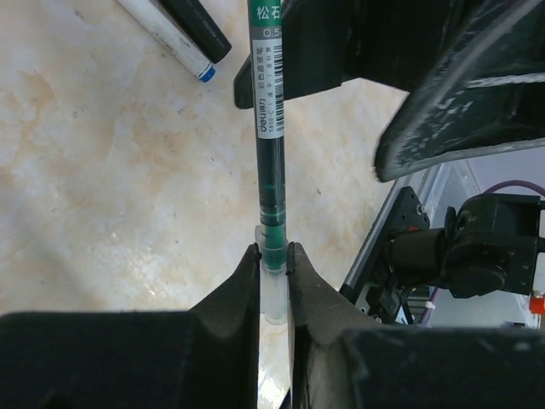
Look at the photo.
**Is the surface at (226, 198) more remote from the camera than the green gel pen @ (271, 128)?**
yes

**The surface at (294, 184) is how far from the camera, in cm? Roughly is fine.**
34 centimeters

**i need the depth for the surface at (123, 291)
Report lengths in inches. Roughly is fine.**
9 inches

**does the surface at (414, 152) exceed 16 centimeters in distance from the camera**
no

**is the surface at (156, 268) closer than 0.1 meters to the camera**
no

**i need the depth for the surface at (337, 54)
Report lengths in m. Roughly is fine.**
0.17 meters

